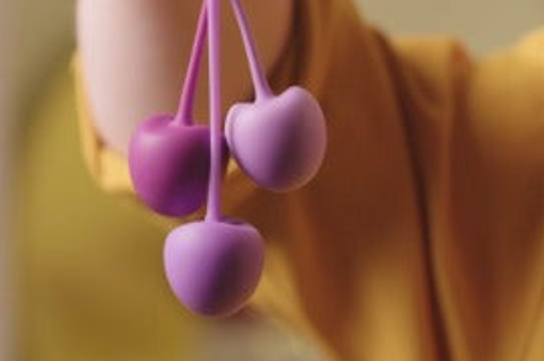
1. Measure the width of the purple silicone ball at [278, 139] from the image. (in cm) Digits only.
3.3
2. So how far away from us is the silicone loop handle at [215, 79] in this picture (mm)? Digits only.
1080
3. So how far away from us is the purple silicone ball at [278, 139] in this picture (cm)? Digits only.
104.3
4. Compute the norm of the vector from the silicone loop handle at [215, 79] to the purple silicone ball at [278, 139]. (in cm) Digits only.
4.7
